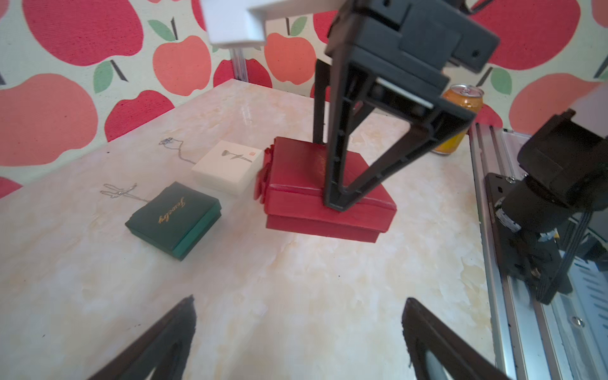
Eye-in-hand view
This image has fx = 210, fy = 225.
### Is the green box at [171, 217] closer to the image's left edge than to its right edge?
yes

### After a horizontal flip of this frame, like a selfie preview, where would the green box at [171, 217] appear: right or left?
right

